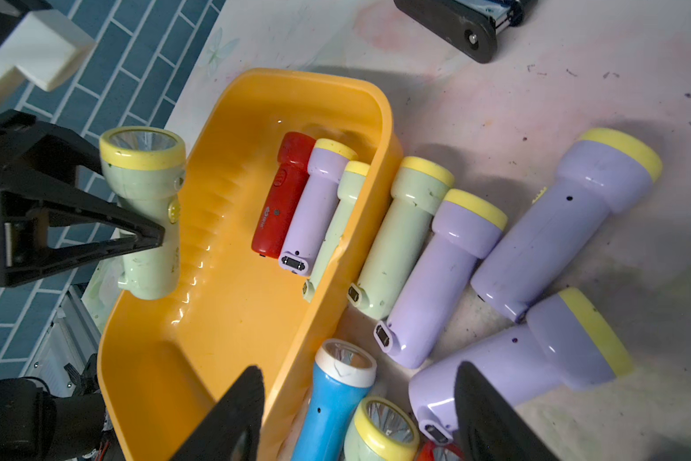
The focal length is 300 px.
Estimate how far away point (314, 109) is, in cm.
33.4
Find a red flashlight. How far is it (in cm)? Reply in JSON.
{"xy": [298, 144], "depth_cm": 30.3}
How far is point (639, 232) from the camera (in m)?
0.190
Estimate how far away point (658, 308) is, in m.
0.175
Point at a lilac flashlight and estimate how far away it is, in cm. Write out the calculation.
Pixel: (468, 224)
Edges: (395, 360), (481, 199)
Size in pixels = sqrt((481 - 395)**2 + (360 - 199)**2) = 183 px
Real size ~ 11.9 cm
Distance from the camera = focal length * real size / size in pixels = 300 * 11.9 / 183 = 19.5 cm
